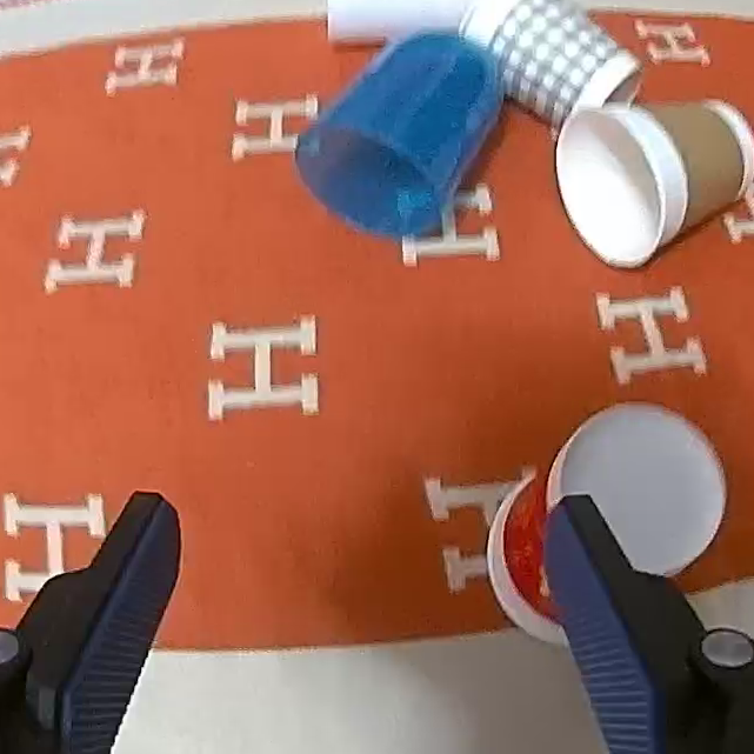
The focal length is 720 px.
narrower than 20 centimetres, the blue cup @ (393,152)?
yes
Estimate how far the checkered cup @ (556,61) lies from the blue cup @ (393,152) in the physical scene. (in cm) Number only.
11.9
